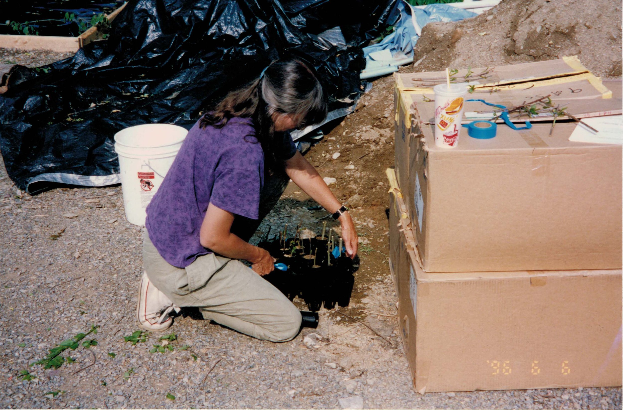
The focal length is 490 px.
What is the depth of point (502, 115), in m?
1.78
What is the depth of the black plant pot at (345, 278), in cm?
255.9
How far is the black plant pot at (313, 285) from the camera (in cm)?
252.0
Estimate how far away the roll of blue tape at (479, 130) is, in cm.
169.2
